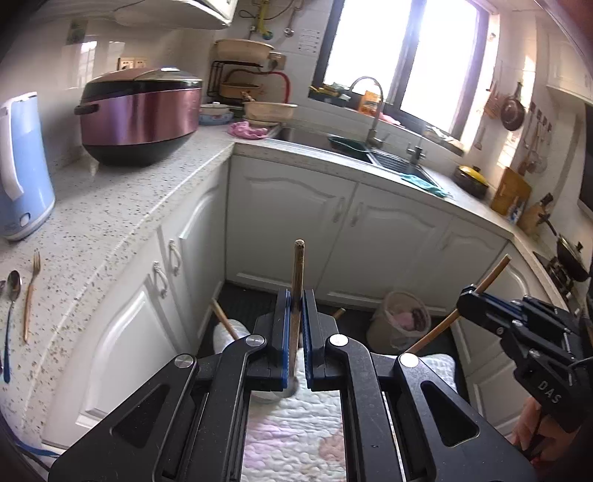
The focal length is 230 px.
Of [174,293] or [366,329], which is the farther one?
[366,329]

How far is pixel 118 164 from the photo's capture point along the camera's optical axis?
412mm

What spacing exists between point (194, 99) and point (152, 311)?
47.8 cm

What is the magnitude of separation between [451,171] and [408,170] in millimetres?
491

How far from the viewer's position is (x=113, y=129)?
32.7cm

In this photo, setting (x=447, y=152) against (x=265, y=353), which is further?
(x=447, y=152)

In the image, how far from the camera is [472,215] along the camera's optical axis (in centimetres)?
74.7

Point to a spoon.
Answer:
[13,293]

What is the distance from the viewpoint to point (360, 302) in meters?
1.130

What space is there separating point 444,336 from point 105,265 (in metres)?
1.556

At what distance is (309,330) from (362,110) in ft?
4.349

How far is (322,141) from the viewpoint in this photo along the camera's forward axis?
3.674 ft

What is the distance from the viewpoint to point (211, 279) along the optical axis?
883 millimetres

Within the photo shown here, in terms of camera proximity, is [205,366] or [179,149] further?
[179,149]

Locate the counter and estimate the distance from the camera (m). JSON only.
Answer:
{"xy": [111, 208], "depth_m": 0.302}

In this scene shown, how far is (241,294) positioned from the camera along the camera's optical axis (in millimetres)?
1131

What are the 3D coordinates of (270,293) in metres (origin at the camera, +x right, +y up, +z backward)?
(-0.122, -0.268, -1.191)

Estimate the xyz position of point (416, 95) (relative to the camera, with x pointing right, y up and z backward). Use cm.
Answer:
(77.1, 91.8, -106.0)

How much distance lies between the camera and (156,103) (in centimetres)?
33.4
